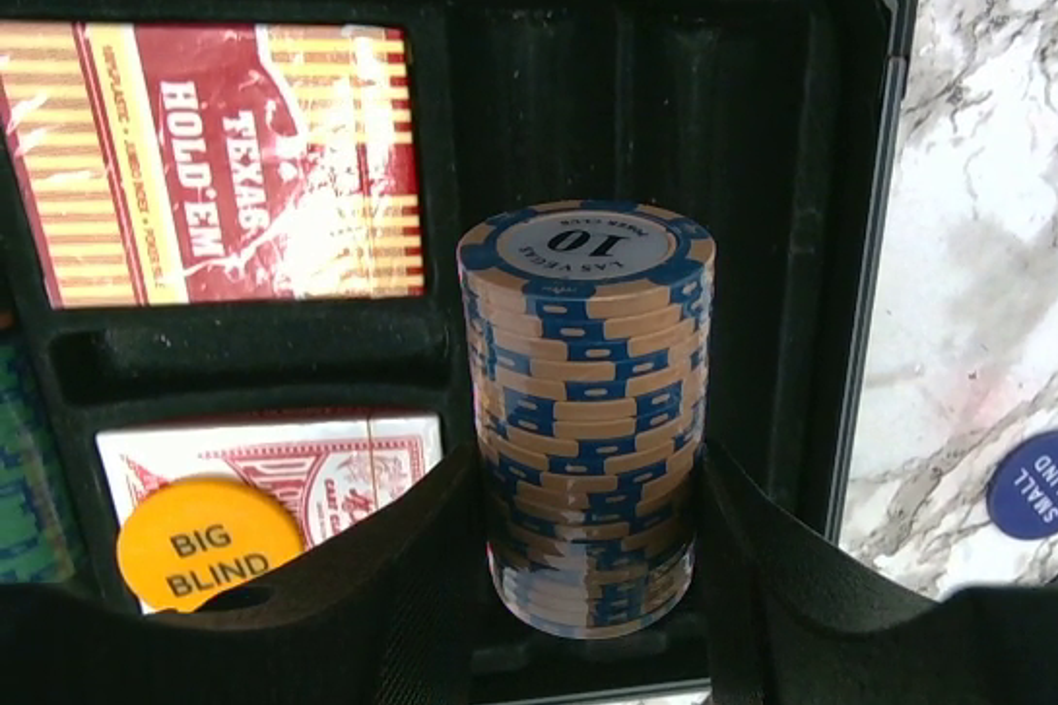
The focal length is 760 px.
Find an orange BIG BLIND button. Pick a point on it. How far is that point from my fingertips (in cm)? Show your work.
Where the fingertips would meet: pixel (593, 455), depth ≈ 14.9 cm
Orange BIG BLIND button: pixel (197, 538), depth ≈ 21.3 cm
Ahead = object depth - fingertip depth = 21.3 - 14.9 = 6.4 cm
Right of the fingertips ≈ -11.5 cm
Down from the fingertips ≈ 3.2 cm
Total distance = √(ahead² + right² + down²) = √(6.4² + (-11.5)² + 3.2²) = 13.5 cm
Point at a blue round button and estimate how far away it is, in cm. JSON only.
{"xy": [1045, 484], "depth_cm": 29.4}
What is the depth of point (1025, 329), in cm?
27.0
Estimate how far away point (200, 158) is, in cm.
17.9
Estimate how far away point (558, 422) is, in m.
0.112
